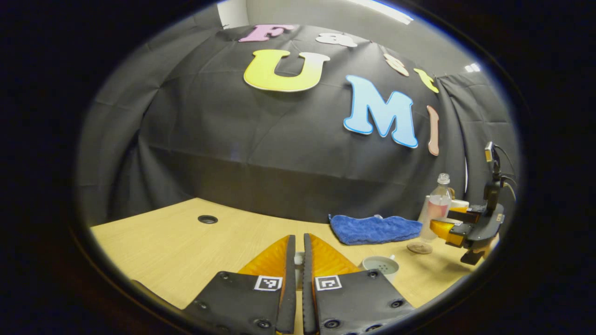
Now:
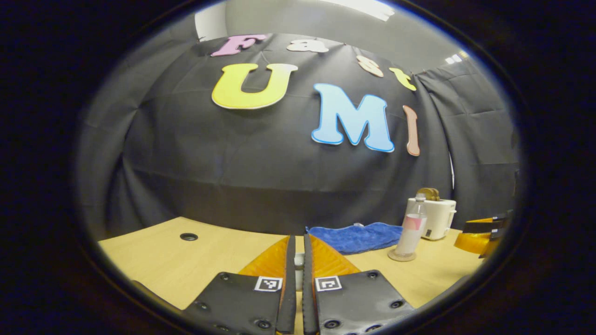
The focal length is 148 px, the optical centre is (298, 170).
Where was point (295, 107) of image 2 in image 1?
[327, 95]
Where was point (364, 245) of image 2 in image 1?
[386, 236]
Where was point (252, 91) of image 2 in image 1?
[286, 75]
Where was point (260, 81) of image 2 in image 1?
[294, 67]
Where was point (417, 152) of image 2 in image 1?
[436, 152]
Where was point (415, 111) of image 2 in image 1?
[437, 112]
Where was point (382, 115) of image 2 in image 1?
[409, 112]
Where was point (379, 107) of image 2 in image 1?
[406, 104]
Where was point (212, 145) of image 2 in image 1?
[242, 124]
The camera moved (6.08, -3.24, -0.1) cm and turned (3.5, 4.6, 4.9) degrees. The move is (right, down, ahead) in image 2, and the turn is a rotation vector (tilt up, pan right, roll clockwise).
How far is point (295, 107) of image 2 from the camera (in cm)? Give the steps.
Match in image 1: (327, 95)
Lens distortion: too large to triangulate
Estimated depth ≈ 53.4 cm
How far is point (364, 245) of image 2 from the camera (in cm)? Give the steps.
Match in image 1: (386, 236)
Lens distortion: too large to triangulate
Estimated depth ≈ 37.0 cm
